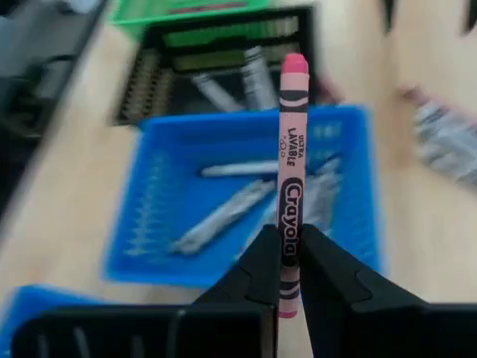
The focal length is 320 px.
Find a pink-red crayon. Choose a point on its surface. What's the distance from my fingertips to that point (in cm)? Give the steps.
Where the fingertips would meet: pixel (293, 235), depth ≈ 10.9 cm
Pink-red crayon: pixel (290, 149), depth ≈ 9.7 cm
Ahead = object depth - fingertip depth = 9.7 - 10.9 = -1.2 cm
Right of the fingertips ≈ -0.2 cm
Down from the fingertips ≈ -2.8 cm
Straight-line distance = sqrt(ahead^2 + right^2 + down^2) = sqrt((-1.2)^2 + (-0.2)^2 + (-2.8)^2) = 3.1 cm
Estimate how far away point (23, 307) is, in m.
0.18
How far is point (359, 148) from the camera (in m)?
0.19
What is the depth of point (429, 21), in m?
0.31
